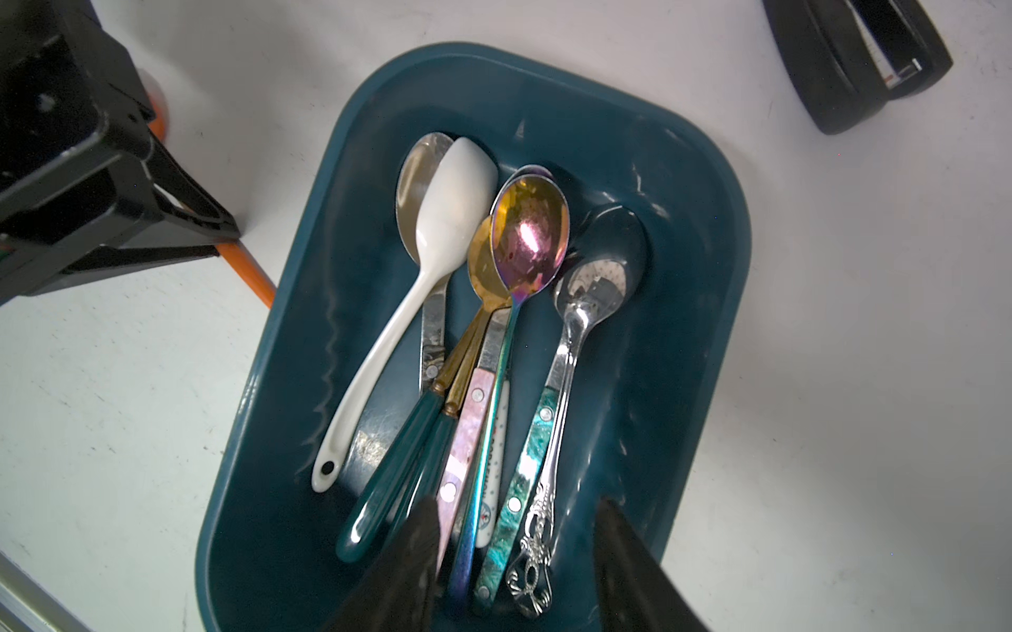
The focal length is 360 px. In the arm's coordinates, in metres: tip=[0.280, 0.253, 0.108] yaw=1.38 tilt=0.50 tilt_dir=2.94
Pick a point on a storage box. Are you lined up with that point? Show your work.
Storage box: pixel (306, 349)
Where the gripper would land: (505, 424)
Error right in the picture ≈ -0.086 m
Error up in the picture ≈ 0.037 m
Picture right, in the arm's axes = (cos(yaw), sin(yaw)) = (cos(1.38), sin(1.38)) = (0.190, 0.982)
Picture up, in the arm's axes = (-sin(yaw), cos(yaw)) = (-0.982, 0.190)
Move = error right · picture right + error up · picture up = -0.086 · (0.190, 0.982) + 0.037 · (-0.982, 0.190) = (-0.053, -0.077) m
New position = tip + move = (0.280, 0.253) + (-0.053, -0.077) = (0.227, 0.176) m
Length of the move = √((-0.053)² + (-0.077)²) = 0.093 m
Lined up (within 0.02 m)? 0.093 ≥ 0.02, so no
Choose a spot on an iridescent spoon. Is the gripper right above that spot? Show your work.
Iridescent spoon: pixel (531, 236)
Where the gripper would land: (505, 424)
Error right in the picture ≈ 0.011 m
Error up in the picture ≈ 0.089 m
Picture right, in the arm's axes = (cos(yaw), sin(yaw)) = (cos(1.38), sin(1.38)) = (0.190, 0.982)
Picture up, in the arm's axes = (-sin(yaw), cos(yaw)) = (-0.982, 0.190)
Move = error right · picture right + error up · picture up = 0.011 · (0.190, 0.982) + 0.089 · (-0.982, 0.190) = (-0.085, 0.028) m
New position = tip + move = (0.280, 0.253) + (-0.085, 0.028) = (0.195, 0.281) m
Length of the move = √((-0.085)² + 0.028²) = 0.089 m
Lined up (within 0.02 m)? 0.089 ≥ 0.02, so no
